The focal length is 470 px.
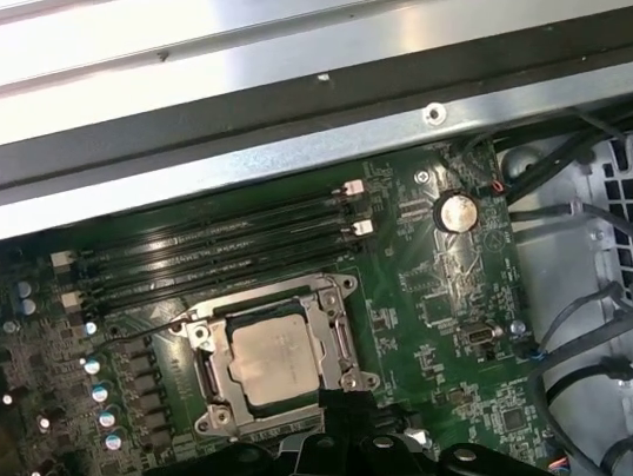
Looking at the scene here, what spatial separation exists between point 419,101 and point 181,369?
0.205m

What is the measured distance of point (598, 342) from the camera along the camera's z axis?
207 millimetres

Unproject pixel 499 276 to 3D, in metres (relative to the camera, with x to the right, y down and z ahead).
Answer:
(0.104, 0.022, 0.264)

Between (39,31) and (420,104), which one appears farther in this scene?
(39,31)

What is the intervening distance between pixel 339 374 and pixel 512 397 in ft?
0.342

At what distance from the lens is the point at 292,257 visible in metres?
0.252

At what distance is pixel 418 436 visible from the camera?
25.1 cm

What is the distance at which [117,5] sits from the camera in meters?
0.262

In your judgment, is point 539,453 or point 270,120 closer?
point 270,120

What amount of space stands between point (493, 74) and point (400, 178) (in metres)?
0.154

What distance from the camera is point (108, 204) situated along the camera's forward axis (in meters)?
0.098

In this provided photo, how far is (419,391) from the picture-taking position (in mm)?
264

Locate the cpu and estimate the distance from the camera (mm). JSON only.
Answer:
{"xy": [277, 359], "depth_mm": 248}

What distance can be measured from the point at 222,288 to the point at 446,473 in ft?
0.549

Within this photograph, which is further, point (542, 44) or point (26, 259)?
point (26, 259)

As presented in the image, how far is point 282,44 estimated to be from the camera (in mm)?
270

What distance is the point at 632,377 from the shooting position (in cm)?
27.4

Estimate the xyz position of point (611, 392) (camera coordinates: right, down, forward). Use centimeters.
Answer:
(18.4, 9.6, 28.7)
